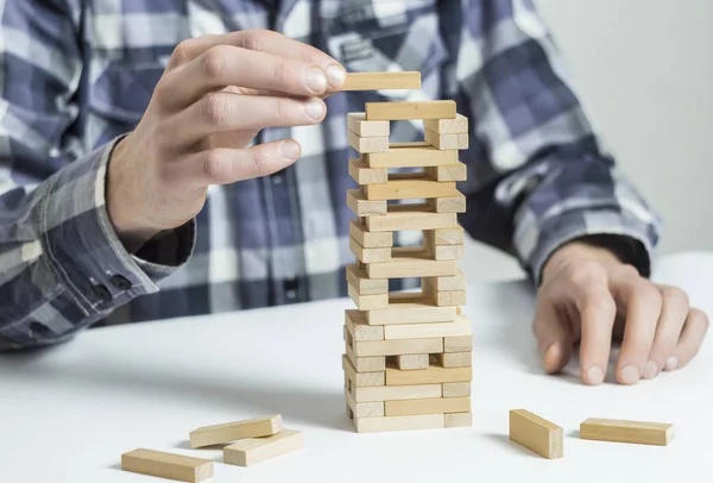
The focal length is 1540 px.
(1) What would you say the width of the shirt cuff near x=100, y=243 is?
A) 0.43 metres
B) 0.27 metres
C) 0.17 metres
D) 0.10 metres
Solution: D
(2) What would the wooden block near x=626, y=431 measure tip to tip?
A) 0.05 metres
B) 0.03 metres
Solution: A
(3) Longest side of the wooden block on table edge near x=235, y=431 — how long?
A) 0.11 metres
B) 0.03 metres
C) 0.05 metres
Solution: C
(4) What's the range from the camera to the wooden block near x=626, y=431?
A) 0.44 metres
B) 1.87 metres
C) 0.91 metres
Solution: C
